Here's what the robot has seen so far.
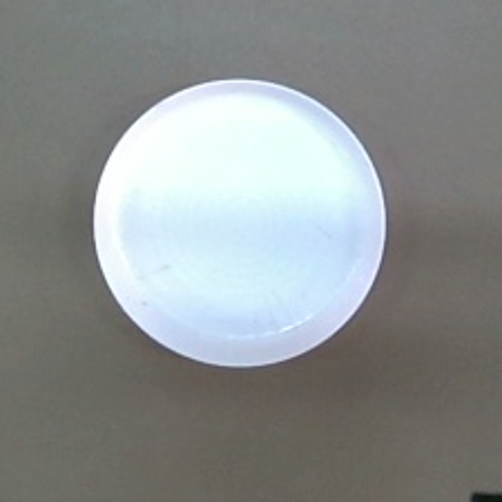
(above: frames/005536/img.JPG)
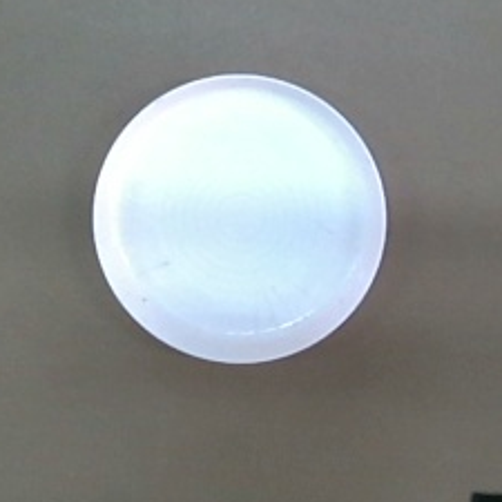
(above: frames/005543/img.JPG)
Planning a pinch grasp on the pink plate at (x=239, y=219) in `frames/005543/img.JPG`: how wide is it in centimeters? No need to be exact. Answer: 19 cm
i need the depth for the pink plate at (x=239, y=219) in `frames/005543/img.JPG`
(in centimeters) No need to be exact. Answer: 55 cm
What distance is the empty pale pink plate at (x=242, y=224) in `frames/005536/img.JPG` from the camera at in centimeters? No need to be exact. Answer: 56 cm
